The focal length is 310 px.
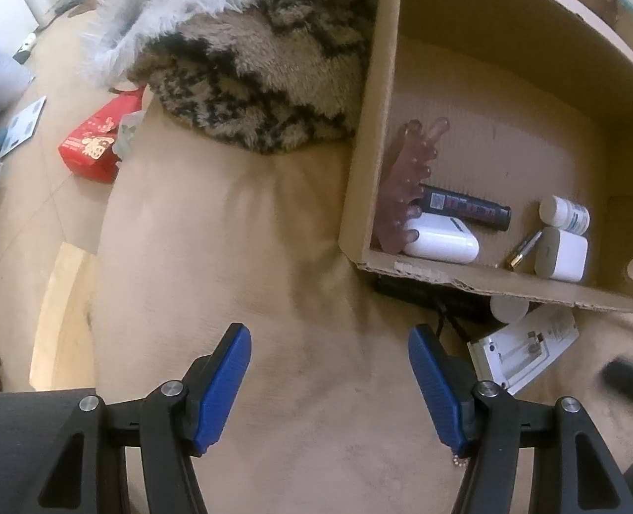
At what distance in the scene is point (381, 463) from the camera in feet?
0.522

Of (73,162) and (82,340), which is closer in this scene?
(82,340)

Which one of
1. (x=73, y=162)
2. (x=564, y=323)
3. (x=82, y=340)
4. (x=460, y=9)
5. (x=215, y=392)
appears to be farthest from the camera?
(x=73, y=162)

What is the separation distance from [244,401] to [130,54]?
264mm

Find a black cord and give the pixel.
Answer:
(442, 317)

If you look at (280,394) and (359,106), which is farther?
(359,106)

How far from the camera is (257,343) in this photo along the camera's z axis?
177 mm

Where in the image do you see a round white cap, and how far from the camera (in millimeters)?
[509,309], 162 millimeters

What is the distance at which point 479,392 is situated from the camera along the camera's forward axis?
0.070 m

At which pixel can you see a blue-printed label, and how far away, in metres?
(576,218), 0.182 metres

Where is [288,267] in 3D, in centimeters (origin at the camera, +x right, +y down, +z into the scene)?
(-1.7, 0.7, 19.1)

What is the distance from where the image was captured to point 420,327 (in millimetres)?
109

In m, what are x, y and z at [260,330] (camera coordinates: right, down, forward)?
(-0.034, 0.045, 0.179)

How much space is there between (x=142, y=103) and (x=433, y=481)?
93.4 cm

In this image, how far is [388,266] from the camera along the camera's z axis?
0.117 meters

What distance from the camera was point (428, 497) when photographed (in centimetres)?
15.2

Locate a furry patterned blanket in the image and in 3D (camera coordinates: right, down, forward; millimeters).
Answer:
(259, 60), at (-38, -126, 165)

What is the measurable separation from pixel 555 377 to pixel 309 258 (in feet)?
0.734

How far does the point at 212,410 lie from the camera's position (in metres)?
0.075

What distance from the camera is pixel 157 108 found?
0.227 metres

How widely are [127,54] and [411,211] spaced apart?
247mm
